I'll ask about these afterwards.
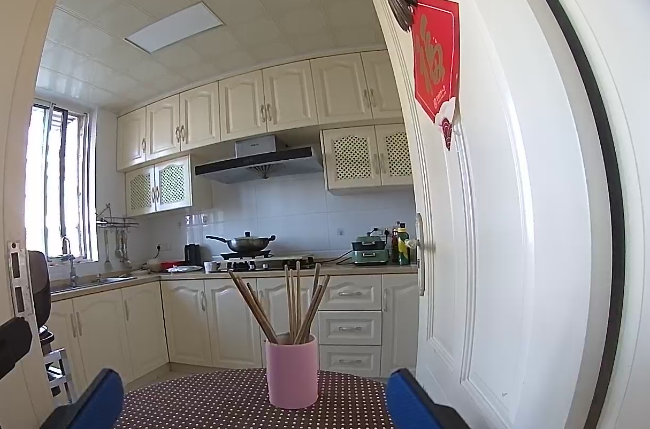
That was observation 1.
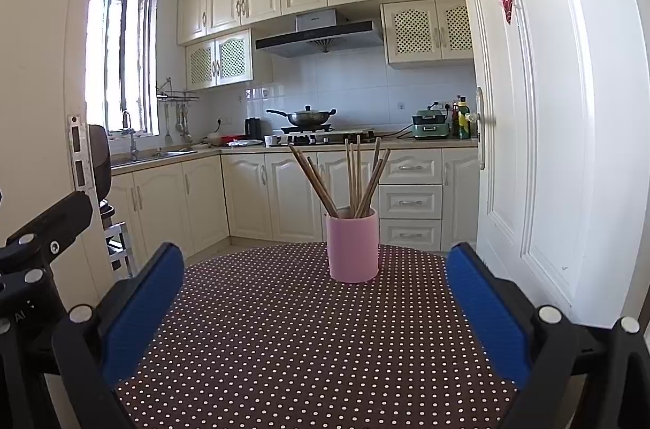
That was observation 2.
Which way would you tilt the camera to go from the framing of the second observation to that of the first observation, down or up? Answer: up
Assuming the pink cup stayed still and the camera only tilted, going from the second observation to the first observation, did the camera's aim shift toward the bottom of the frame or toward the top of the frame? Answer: toward the top of the frame
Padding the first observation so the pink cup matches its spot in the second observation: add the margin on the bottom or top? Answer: bottom
